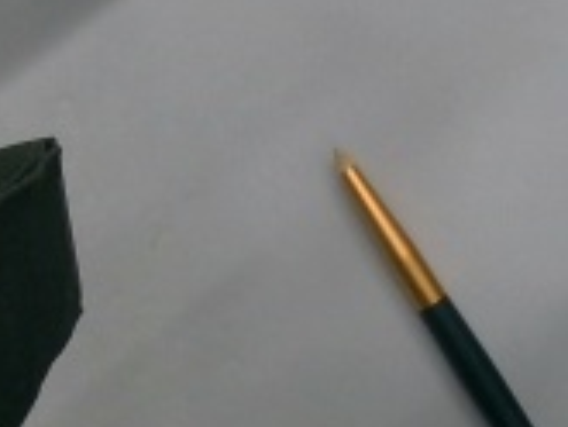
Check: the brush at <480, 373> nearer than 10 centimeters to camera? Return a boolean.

false

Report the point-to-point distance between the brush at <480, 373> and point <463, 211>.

approx. 3.7 centimeters

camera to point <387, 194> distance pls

approx. 17.0 centimeters

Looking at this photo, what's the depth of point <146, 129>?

approx. 17.3 centimeters

